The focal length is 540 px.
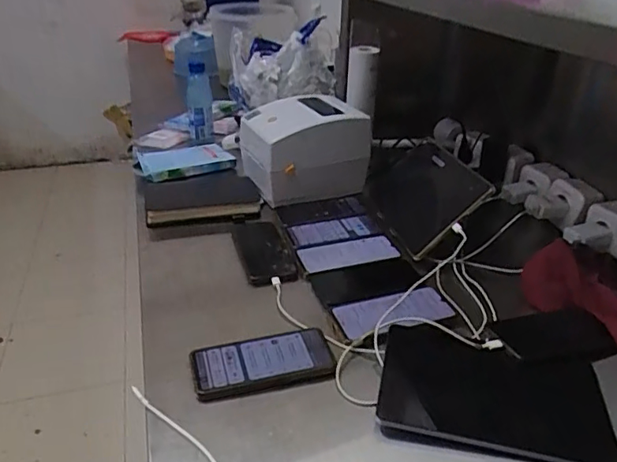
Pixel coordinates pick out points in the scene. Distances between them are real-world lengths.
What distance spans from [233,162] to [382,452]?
0.805 metres

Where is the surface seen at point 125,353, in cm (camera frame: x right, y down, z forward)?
(-61.3, 41.0, 180.4)

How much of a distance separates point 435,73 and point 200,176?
0.615 m

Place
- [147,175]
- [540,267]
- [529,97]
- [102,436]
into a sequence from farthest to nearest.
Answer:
[102,436] > [529,97] > [147,175] > [540,267]

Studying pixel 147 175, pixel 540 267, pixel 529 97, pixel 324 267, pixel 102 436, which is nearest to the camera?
pixel 540 267

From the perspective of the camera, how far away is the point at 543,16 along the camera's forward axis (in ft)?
3.279

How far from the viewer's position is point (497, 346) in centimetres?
69.0

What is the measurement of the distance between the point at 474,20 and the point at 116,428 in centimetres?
147.0

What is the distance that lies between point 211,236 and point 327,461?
0.557m

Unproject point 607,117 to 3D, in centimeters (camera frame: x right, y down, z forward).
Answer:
(62.0, -23.5, 112.1)

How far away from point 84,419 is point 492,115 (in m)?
1.458

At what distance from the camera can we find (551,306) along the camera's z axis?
0.779 metres

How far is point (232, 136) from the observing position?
1403 millimetres

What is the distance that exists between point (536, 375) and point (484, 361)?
61 mm

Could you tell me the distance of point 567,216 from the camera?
3.139 feet

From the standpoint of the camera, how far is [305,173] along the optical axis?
3.365 ft

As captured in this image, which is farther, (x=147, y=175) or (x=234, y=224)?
(x=147, y=175)

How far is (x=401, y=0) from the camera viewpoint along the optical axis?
918 millimetres

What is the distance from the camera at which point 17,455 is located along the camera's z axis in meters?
1.520

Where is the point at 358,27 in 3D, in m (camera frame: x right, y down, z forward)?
(0.103, -0.420, 1.115)

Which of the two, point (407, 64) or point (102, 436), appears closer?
point (407, 64)

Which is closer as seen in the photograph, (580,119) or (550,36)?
(550,36)

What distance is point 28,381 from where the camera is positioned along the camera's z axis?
177.1cm
